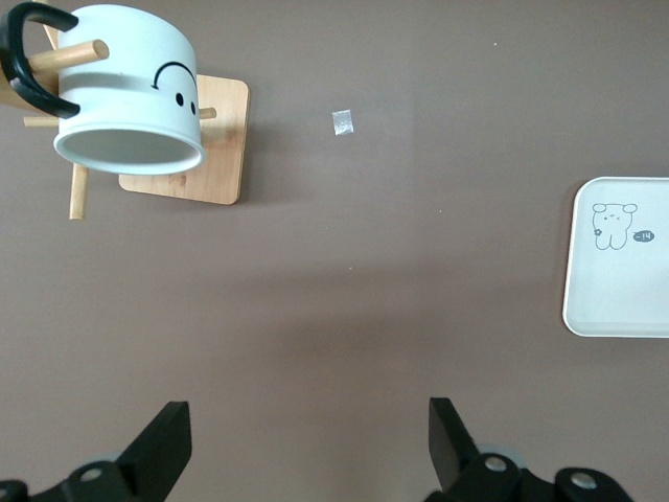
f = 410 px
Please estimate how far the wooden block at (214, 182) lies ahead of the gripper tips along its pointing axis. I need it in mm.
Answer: 381 mm ahead.
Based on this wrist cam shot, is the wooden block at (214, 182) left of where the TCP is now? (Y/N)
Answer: Y
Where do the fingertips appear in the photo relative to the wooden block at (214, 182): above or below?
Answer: The fingertips appear below the wooden block at (214, 182) in the photo.
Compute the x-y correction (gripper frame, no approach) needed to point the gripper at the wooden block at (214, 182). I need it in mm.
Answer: It's 152 mm left and 126 mm up in the gripper's frame.
